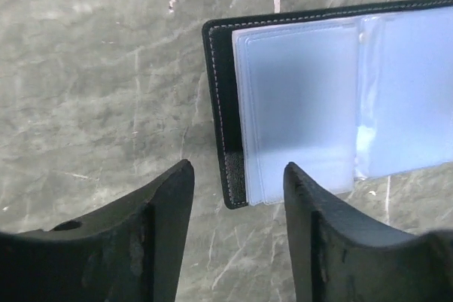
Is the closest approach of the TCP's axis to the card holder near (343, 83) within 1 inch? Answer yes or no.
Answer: No
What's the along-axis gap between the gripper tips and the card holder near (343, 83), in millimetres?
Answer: 45 millimetres
